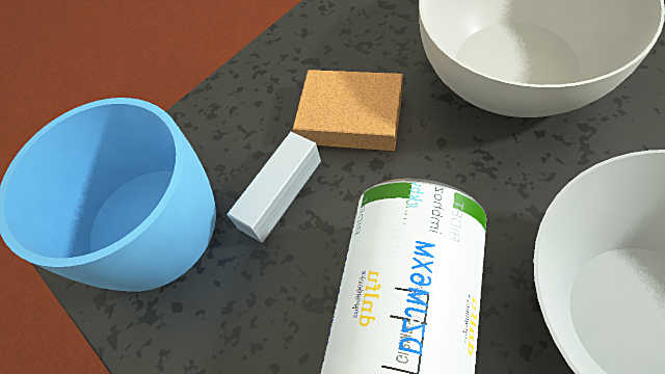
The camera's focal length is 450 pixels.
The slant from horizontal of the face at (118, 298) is 0 deg.
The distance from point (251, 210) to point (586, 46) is 28.0 centimetres.
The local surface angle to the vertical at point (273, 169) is 90 deg.
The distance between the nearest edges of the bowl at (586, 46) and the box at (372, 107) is 2.2 centimetres.
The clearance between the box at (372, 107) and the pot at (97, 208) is 7.0 centimetres.
